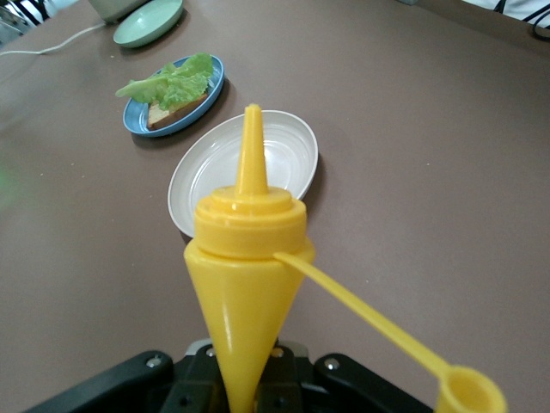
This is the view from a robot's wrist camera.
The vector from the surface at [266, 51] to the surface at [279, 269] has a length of 56.2cm.
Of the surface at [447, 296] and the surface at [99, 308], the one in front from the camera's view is the surface at [447, 296].
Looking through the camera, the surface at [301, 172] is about 38.5cm away.
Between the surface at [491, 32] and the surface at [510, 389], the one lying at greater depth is the surface at [491, 32].
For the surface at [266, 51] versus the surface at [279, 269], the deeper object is the surface at [266, 51].
